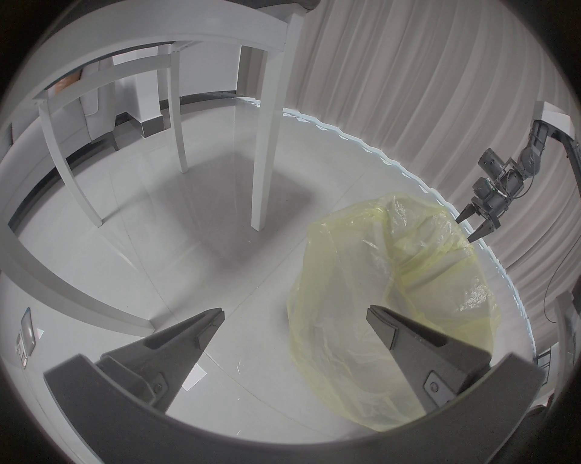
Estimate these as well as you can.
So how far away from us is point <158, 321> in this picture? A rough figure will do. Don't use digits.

twenty-two centimetres

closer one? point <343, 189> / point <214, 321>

point <214, 321>

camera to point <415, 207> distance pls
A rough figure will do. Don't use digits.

eighteen centimetres

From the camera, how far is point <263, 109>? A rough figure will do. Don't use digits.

nineteen centimetres

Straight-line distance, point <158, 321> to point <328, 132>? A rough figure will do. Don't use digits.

one hundred forty-six centimetres

